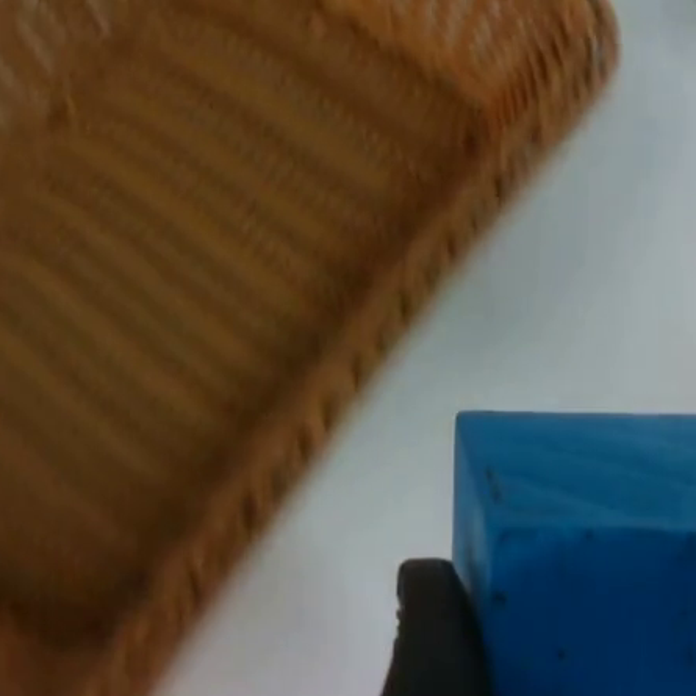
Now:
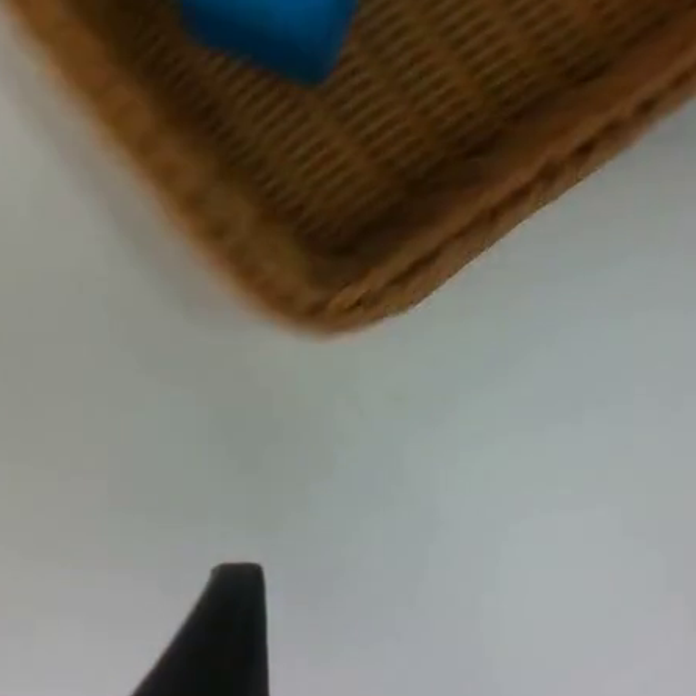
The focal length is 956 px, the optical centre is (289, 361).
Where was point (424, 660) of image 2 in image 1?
out of view
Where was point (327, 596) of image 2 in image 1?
out of view
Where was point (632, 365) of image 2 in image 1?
hidden
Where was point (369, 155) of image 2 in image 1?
[92, 514]
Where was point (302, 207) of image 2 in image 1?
[34, 592]
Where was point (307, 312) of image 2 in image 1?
out of view
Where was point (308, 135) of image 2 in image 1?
[22, 513]
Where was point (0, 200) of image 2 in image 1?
out of view
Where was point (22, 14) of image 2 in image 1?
out of view
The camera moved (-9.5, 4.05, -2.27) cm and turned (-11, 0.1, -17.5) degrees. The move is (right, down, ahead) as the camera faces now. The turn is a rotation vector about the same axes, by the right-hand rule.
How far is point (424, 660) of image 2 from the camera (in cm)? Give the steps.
Same point in image 1: out of view, so can't triangulate
Depth ≈ 33.3 cm
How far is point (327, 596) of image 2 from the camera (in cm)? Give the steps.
Same point in image 1: out of view, so can't triangulate
Depth ≈ 33.3 cm
